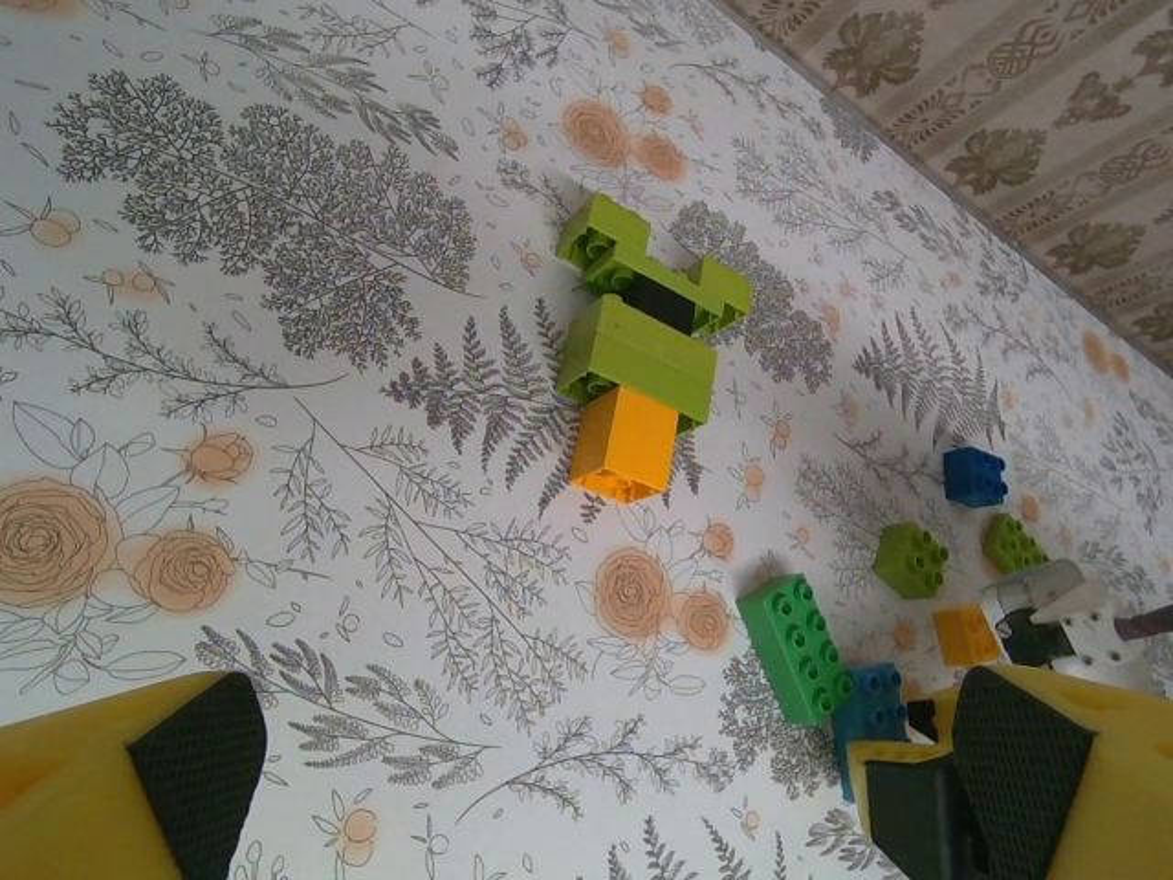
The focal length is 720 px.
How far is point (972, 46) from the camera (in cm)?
48.8
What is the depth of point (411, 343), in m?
0.29
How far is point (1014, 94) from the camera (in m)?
0.51
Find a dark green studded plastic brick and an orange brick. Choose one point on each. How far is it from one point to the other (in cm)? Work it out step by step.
Dark green studded plastic brick: at (1008, 545), depth ≈ 45.3 cm
Orange brick: at (620, 462), depth ≈ 29.4 cm
Offset across the image ≈ 26.1 cm
Depth offset = 45.3 - 29.4 = 15.9 cm
Straight-line distance = √(offset across the image² + depth offset²) = √(26.1² + 15.9²) = 30.6 cm
